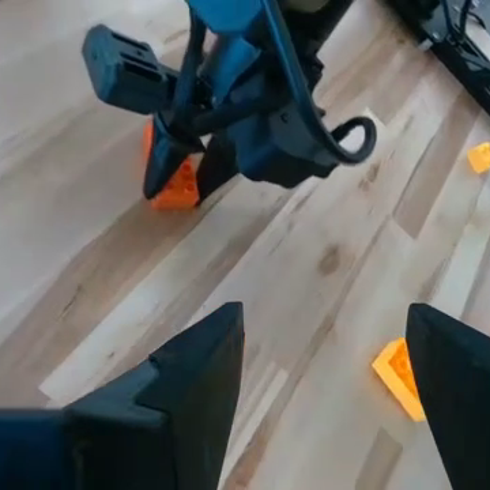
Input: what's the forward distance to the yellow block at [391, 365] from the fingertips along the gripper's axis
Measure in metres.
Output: roughly 0.228 m
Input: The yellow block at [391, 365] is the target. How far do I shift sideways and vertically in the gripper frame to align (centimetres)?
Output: right: 7.4 cm, then down: 16.9 cm
